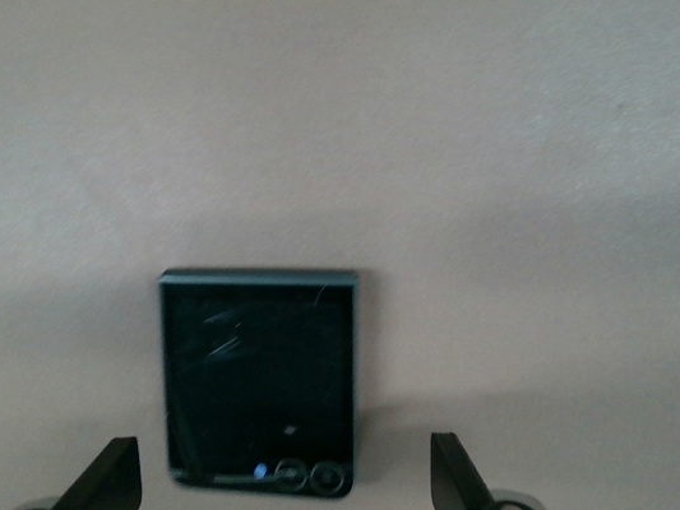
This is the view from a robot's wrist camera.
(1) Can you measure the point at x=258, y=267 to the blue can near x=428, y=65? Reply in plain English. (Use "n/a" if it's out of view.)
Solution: n/a
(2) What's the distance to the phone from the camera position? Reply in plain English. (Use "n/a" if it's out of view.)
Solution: Approximately 17.3 cm.
